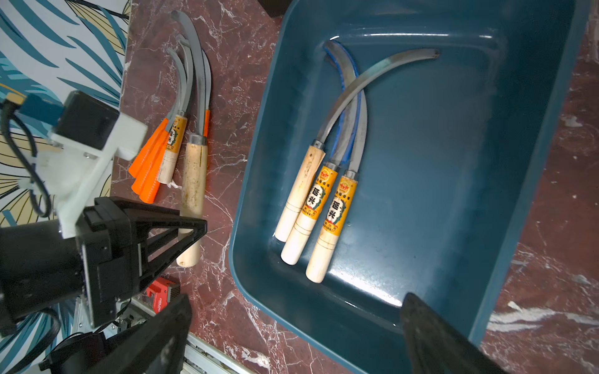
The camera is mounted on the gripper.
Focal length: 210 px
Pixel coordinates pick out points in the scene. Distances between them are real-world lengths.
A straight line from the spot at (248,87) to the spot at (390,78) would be 0.219 meters long.
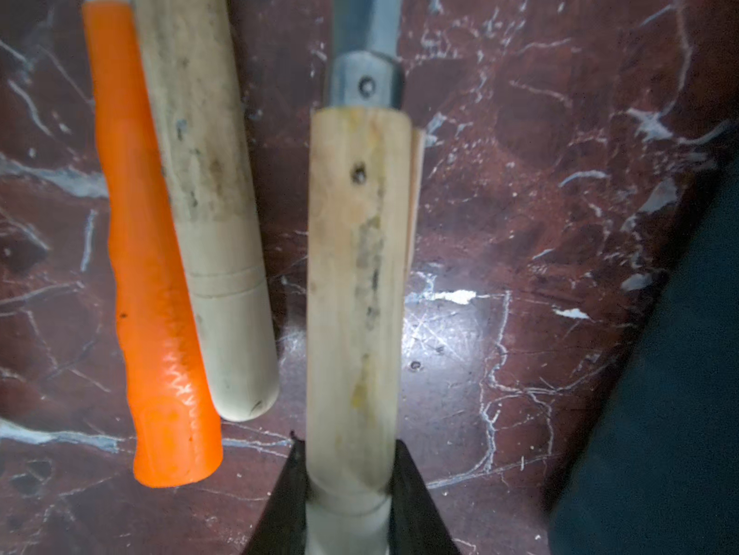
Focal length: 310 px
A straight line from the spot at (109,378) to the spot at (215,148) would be 0.101 meters long.
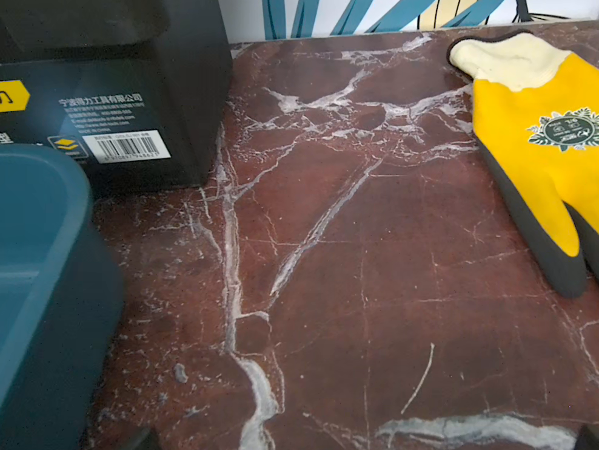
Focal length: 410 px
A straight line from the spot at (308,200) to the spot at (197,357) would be 0.106 meters long.
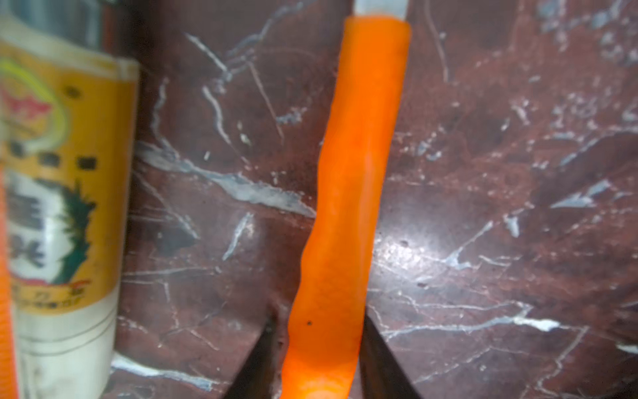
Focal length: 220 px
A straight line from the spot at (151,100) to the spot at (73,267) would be 0.047 meters long.
